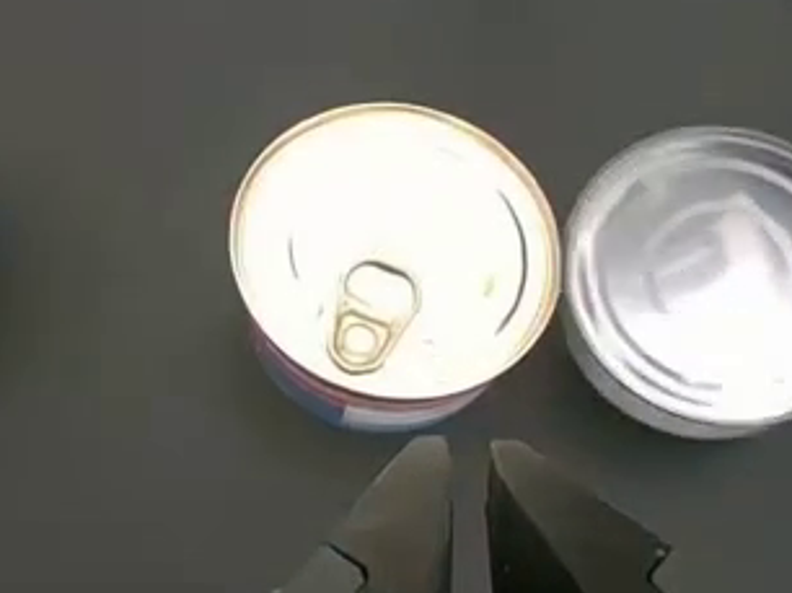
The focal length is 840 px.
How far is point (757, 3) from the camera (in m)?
0.332
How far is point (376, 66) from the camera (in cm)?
29.2
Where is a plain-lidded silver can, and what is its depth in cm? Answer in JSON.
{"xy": [728, 293], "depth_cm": 23.1}
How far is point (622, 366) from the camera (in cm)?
22.8
